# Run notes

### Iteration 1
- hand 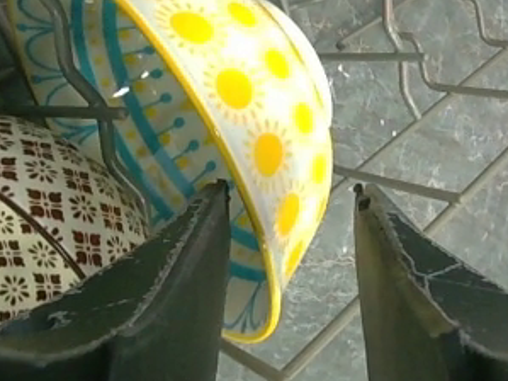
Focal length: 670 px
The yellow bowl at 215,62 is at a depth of 14.2 cm.
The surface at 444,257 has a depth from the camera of 10.0 cm.
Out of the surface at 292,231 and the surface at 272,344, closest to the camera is the surface at 292,231.
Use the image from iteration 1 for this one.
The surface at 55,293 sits 13.4 cm from the camera.
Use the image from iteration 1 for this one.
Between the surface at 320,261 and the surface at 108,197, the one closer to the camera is the surface at 108,197.

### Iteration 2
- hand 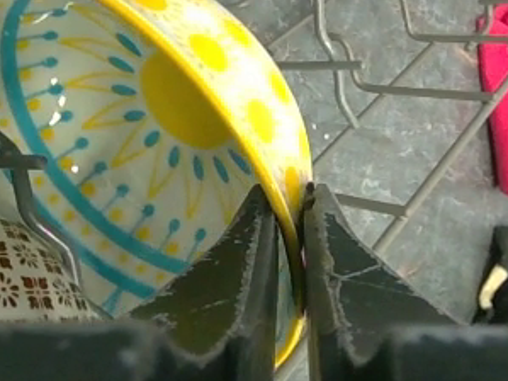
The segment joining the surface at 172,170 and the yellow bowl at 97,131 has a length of 2.5 cm.
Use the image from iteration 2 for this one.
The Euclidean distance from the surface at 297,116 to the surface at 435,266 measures 37.2 cm.

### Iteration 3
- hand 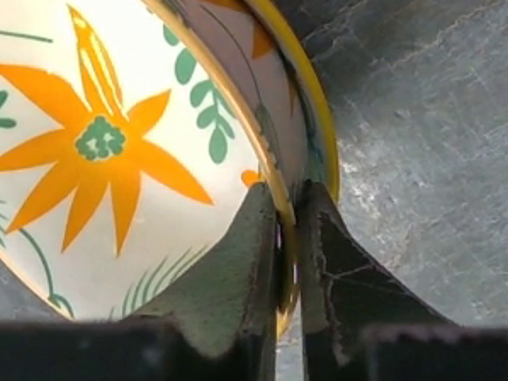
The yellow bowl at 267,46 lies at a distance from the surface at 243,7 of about 1.0 cm.
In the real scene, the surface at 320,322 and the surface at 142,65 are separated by 12.6 cm, point to point.

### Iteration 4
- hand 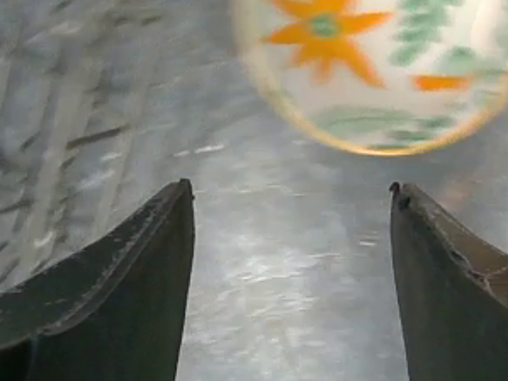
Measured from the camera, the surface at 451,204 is 33.2 cm away.
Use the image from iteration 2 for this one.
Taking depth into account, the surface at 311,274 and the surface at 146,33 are 5.1 cm apart.
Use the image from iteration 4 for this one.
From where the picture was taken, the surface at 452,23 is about 26.0 cm away.

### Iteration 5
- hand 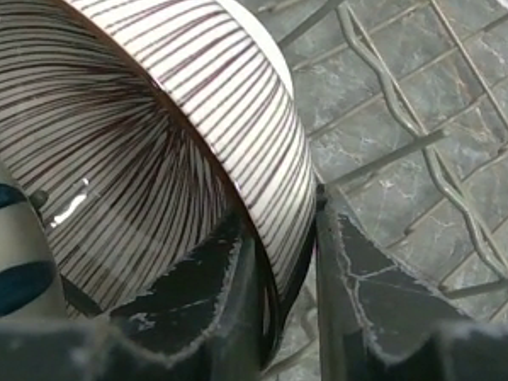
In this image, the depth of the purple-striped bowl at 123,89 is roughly 17.3 cm.

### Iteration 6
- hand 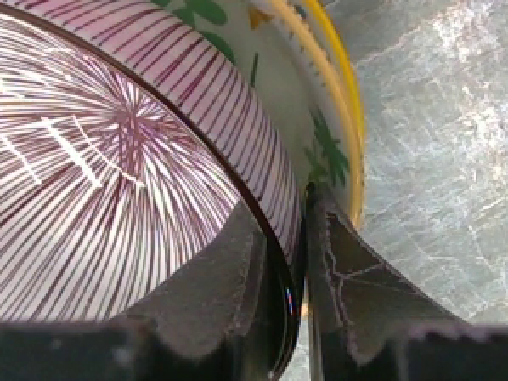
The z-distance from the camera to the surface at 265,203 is 11.0 cm.
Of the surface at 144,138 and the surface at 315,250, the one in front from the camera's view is the surface at 315,250.
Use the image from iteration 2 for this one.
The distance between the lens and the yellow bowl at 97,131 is 19.6 cm.
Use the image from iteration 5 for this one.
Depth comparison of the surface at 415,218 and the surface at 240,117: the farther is the surface at 415,218.
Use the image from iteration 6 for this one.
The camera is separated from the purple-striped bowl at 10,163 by 16.2 cm.
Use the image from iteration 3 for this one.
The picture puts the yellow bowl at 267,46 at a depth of 13.8 cm.
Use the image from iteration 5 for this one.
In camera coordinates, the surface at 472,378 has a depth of 3.5 cm.
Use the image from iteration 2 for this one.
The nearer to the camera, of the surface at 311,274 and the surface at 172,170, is the surface at 311,274.
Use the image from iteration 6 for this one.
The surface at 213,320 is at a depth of 7.8 cm.
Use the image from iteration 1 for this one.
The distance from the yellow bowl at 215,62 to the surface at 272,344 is 22.5 cm.
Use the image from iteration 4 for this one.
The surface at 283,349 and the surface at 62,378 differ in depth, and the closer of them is the surface at 62,378.
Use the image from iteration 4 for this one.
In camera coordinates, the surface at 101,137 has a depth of 38.9 cm.
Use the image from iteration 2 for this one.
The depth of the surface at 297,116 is 14.4 cm.
